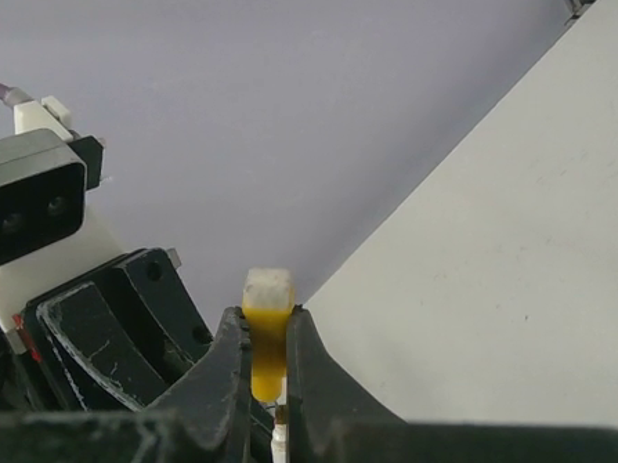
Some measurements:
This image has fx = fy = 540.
**Question:** Find the distance between the spot at <64, 42> and the camera. Answer in millimetres.
**Answer:** 631 millimetres

**Question:** How far into the scene is the spot at <498, 335>, counting from the camera? Answer in millimetres.
**Answer:** 528 millimetres

**Question:** Camera distance of the spot at <318, 60>? Answer in millimetres.
**Answer:** 747 millimetres

